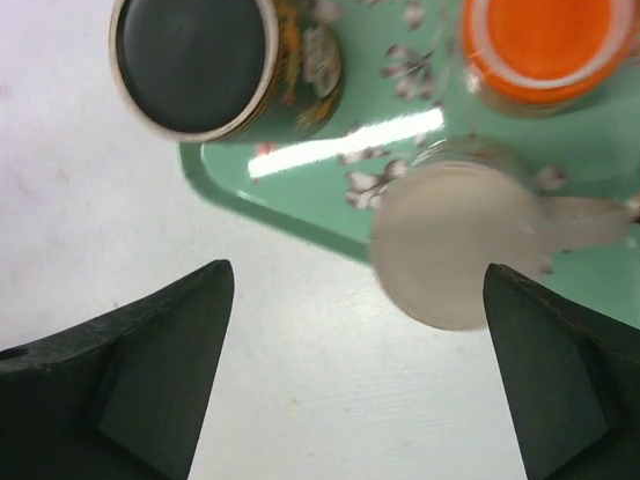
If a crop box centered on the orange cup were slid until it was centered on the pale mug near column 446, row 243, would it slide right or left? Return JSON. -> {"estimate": "left"}
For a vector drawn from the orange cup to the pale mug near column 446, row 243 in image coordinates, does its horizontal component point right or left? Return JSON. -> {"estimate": "left"}
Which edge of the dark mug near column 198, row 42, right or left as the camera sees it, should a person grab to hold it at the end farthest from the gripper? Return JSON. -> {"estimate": "left"}
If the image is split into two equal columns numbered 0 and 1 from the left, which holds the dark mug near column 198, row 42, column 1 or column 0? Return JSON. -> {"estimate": "column 0"}
